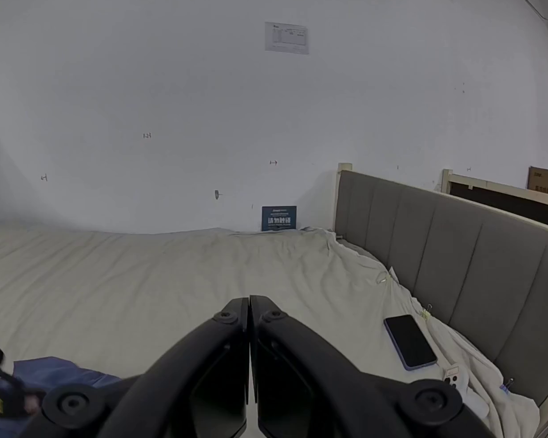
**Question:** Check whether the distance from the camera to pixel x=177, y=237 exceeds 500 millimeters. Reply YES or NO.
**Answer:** YES

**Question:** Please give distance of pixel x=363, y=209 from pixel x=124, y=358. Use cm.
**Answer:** Just about 90.2 centimeters.

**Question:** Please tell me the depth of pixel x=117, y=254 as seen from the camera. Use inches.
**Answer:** Estimated at 33.2 inches.

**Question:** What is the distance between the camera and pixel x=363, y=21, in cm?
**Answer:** Looks like 105.9 centimeters.

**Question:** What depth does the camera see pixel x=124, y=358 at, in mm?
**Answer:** The camera is 406 millimeters from pixel x=124, y=358.

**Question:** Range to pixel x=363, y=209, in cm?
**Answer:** Depth: 94.9 centimeters.

